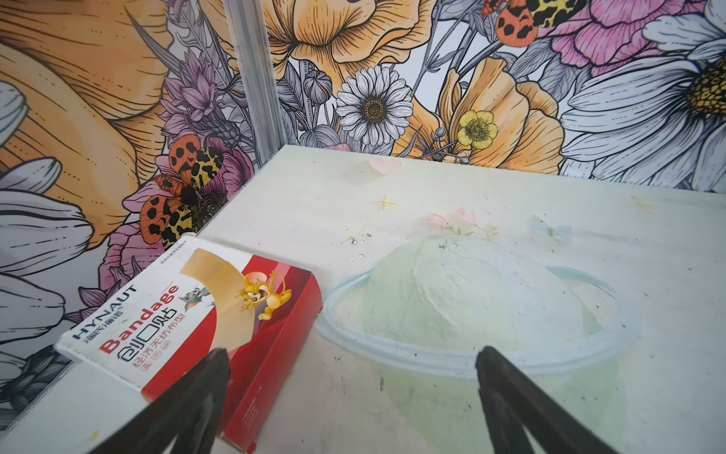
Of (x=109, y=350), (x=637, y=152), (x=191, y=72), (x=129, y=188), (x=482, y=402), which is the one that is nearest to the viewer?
(x=482, y=402)

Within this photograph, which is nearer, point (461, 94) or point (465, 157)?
point (461, 94)

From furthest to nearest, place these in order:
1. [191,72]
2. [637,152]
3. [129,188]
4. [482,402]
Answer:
[637,152] > [191,72] > [129,188] > [482,402]

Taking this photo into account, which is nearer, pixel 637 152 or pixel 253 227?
pixel 253 227

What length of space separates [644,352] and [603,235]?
13.5cm

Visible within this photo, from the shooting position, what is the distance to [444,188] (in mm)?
358

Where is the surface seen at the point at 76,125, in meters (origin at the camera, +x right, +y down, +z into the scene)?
(-0.237, -0.074, 0.217)

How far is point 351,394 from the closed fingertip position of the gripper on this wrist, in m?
0.104

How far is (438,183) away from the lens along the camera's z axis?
1.205 ft

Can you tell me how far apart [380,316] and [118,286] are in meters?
0.277

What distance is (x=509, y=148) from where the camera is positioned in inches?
16.04

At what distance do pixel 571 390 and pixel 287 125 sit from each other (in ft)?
1.631

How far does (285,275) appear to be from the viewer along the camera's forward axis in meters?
0.198

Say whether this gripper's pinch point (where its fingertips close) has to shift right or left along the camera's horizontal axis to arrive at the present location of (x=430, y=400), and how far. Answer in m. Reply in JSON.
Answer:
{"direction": "right", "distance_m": 0.053}

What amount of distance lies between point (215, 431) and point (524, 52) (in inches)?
18.01

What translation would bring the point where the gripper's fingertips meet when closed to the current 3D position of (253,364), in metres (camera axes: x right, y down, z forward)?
(-0.059, 0.029, 0.057)

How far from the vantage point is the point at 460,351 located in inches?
7.74

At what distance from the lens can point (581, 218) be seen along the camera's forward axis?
1.013 ft

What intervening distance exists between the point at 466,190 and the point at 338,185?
0.179 m

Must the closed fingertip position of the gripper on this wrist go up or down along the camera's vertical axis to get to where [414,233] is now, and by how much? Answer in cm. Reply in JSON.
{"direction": "up", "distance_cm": 3.5}

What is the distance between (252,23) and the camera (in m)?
0.377

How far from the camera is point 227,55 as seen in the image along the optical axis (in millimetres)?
370

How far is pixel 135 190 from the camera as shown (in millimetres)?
272

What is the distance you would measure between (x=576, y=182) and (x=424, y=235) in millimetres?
260

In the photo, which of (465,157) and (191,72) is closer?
(191,72)

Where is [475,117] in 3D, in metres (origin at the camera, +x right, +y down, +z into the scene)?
(0.189, -0.147, 0.394)

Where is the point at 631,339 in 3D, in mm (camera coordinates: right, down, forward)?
(221, 90, 202)
